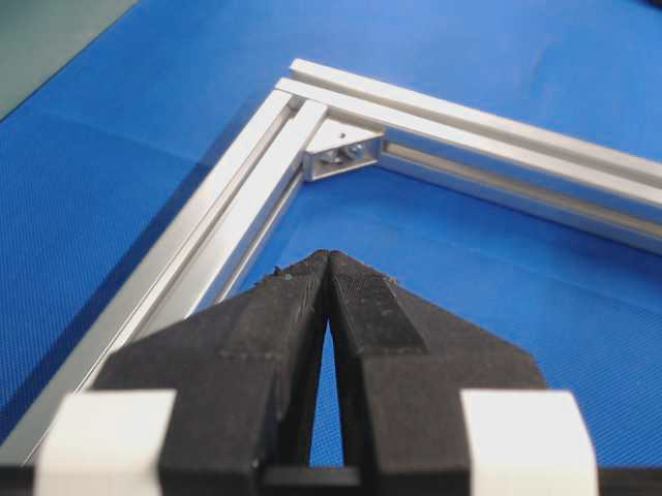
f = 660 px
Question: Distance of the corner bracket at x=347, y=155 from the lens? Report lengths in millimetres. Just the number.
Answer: 317

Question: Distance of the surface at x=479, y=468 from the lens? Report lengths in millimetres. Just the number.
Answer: 62

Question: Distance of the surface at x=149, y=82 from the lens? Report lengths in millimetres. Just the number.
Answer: 367

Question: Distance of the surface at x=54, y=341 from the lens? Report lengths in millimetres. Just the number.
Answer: 256

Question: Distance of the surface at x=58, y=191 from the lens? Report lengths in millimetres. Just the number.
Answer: 308

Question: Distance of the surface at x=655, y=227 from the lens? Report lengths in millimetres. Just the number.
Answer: 297

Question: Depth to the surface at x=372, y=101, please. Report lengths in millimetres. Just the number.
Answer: 325

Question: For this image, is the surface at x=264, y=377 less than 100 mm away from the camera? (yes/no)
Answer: Yes.

